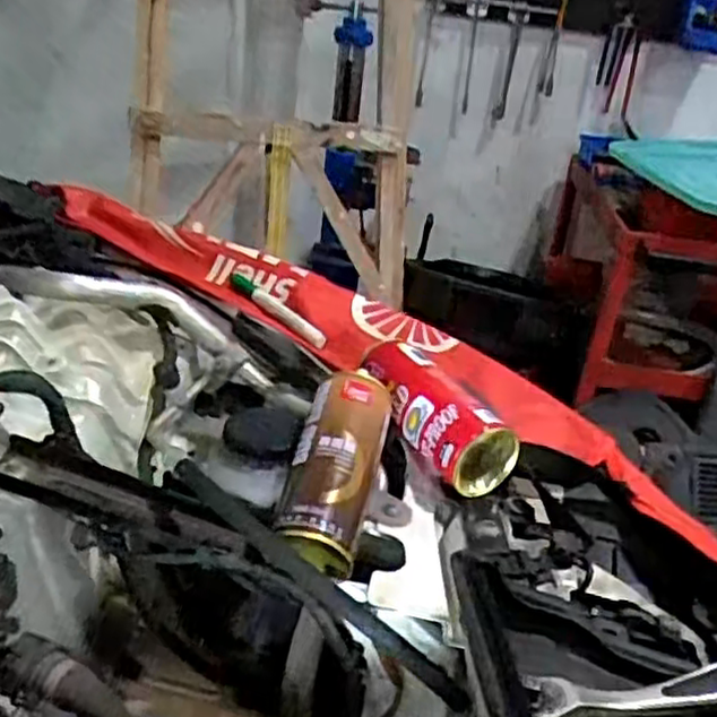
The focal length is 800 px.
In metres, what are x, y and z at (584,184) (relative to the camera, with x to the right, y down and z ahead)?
(0.579, -0.446, 2.064)

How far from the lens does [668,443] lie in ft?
6.118

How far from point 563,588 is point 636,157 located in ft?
5.363

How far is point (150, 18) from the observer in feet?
5.192

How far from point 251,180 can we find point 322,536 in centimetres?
159.5

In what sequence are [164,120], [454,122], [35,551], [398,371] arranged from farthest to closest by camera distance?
[454,122]
[164,120]
[398,371]
[35,551]

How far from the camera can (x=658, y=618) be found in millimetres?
613

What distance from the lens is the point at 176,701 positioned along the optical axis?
0.738 metres

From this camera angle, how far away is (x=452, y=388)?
0.693 meters

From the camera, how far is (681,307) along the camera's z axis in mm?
1914

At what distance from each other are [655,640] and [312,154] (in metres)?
1.550

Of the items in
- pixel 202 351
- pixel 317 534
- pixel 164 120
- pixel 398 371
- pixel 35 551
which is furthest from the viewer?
pixel 164 120

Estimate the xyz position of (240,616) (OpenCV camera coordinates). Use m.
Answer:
(-0.112, 0.245, 0.761)

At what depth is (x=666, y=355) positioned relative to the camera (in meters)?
2.080

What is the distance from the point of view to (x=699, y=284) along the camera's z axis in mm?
1841

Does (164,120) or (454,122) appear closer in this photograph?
(164,120)

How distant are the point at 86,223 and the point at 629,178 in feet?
4.904

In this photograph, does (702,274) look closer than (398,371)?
No

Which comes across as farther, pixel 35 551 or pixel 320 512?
pixel 35 551

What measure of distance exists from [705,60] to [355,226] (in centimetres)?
135.2

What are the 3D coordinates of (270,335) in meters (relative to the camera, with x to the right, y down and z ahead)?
(-0.090, -0.024, 0.829)

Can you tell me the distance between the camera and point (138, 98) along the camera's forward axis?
1726mm

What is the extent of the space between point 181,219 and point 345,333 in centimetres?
142.3
